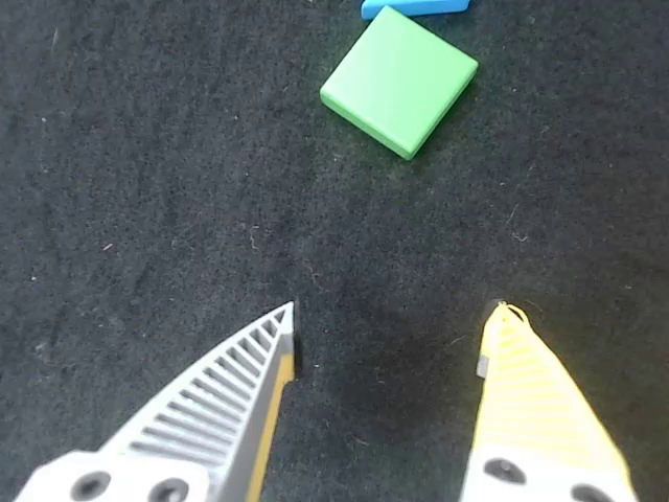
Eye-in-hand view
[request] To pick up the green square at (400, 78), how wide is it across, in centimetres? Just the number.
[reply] 3.5
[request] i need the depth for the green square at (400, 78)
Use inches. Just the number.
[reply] 5.8
